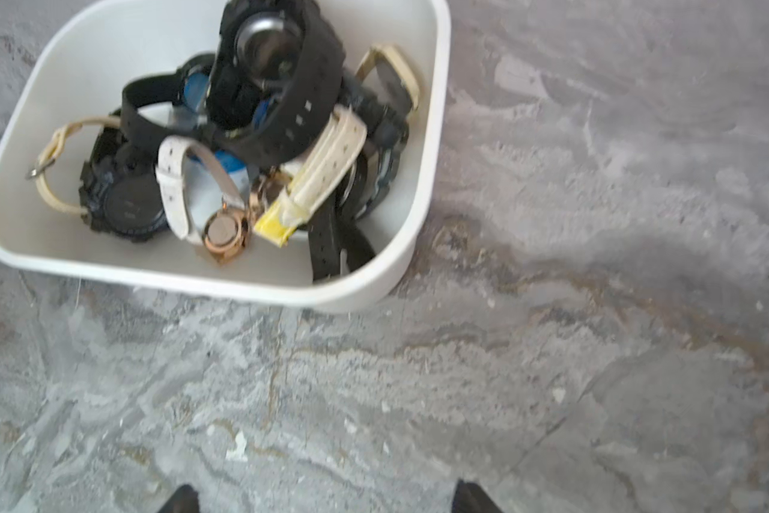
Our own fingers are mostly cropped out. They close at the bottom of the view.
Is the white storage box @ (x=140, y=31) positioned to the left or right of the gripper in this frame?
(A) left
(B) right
(A) left
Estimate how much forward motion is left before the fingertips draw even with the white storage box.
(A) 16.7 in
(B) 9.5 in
(B) 9.5 in
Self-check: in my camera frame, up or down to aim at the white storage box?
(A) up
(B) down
(A) up
